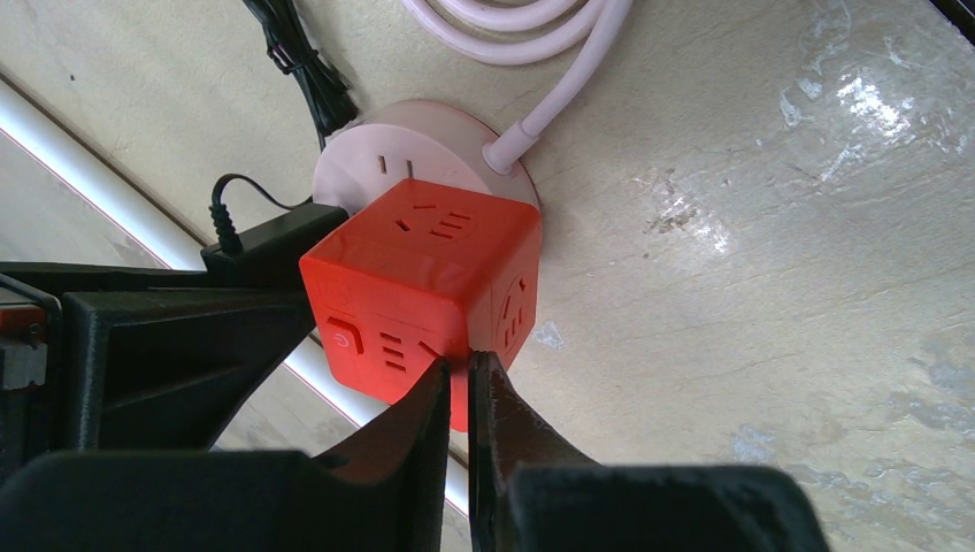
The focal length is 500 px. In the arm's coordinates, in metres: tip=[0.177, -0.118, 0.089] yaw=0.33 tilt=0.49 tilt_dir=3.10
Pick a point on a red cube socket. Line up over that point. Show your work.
Red cube socket: at (421, 275)
Going straight down, the gripper lands at: (500, 316)
Offset right in the picture ≈ -0.016 m
Offset up in the picture ≈ 0.025 m
Picture right, in the arm's axes = (cos(yaw), sin(yaw)) = (cos(0.33), sin(0.33)) = (0.946, 0.324)
Picture up, in the arm's axes = (-sin(yaw), cos(yaw)) = (-0.324, 0.946)
Move = offset right × picture right + offset up × picture up = -0.016 × (0.946, 0.324) + 0.025 × (-0.324, 0.946) = (-0.023, 0.018) m
Goal = tip + move = (0.177, -0.118) + (-0.023, 0.018) = (0.154, -0.100) m
Length of the move = √((-0.023)² + 0.018²) = 0.029 m
Lined up before the move (within 0.02 m)? 0.029 ≥ 0.02, so no
